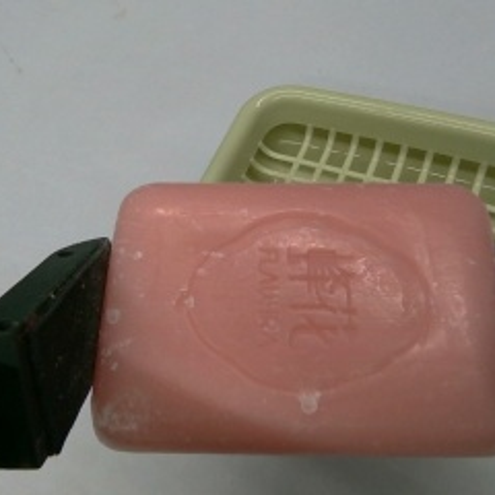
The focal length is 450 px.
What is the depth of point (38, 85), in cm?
26.1
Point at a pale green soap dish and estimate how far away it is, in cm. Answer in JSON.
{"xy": [310, 135], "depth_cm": 18.9}
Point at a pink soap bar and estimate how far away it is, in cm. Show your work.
Location: (304, 335)
Edges: (307, 186), (307, 452)
Apparent span = 452 − 186 = 266 px
Real span ≈ 4.9 cm
Distance = focal length × real span ÷ apparent span = 450 × 4.9 ÷ 266 = 8.3 cm
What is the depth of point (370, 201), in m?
0.09
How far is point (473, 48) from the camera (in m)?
0.22
